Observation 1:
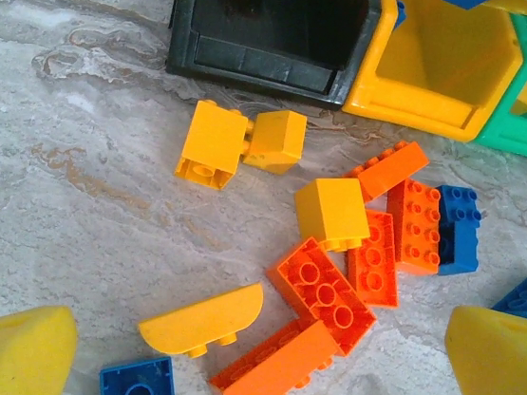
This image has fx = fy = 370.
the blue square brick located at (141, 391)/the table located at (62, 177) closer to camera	the blue square brick
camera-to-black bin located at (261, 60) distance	9.0 inches
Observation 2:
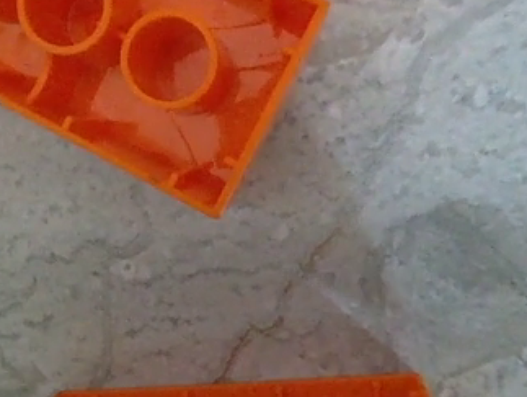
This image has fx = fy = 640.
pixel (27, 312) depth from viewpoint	4.4 inches
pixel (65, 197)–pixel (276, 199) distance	1.4 inches
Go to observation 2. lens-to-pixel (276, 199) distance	4.2 inches
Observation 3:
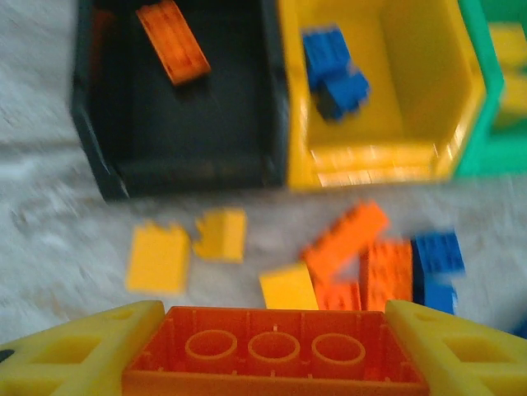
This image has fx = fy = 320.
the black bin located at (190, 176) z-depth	8.3 inches
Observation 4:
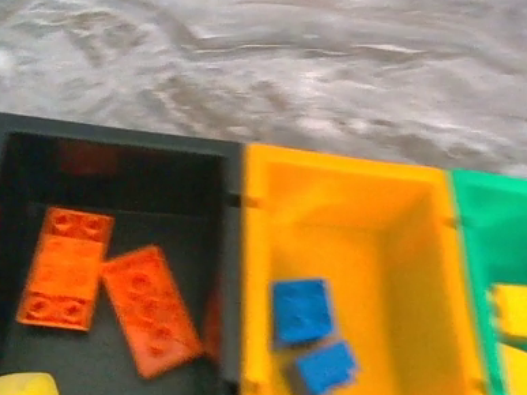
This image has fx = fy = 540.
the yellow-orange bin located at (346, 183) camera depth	11.9 inches
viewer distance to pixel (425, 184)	11.9 inches
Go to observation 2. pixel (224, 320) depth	4.3 inches
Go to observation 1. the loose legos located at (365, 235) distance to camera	9.0 inches
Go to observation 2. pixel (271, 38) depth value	4.0 inches
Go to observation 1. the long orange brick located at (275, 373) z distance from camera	7.4 inches
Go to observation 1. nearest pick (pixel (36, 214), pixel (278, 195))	pixel (36, 214)
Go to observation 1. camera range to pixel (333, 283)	8.9 inches
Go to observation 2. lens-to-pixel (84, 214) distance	4.3 inches
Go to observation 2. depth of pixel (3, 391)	4.4 inches
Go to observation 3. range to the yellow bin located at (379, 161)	8.6 inches
